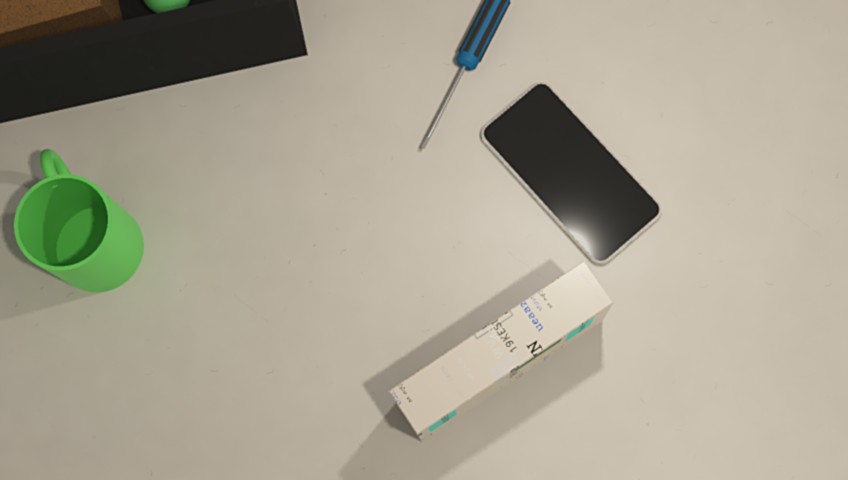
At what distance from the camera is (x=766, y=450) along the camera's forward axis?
1028 mm

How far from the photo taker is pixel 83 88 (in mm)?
1077

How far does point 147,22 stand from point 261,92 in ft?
0.457

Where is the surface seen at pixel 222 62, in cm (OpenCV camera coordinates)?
(-16.8, -14.8, 108.8)

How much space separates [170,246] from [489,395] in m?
0.292

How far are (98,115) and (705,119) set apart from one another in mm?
513

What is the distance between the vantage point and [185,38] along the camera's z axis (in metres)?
1.024

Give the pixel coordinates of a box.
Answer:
(502,351)

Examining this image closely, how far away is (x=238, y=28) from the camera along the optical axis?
102.7 centimetres

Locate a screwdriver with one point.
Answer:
[475,46]

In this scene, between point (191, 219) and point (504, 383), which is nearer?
point (504, 383)

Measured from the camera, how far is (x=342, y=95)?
3.623ft

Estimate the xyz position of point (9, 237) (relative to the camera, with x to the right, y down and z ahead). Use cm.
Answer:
(-34.7, -0.2, 109.0)

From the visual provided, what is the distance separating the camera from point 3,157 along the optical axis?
1.105m

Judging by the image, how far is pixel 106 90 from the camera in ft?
3.582

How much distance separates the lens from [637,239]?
3.503ft

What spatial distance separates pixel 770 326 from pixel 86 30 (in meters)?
0.587
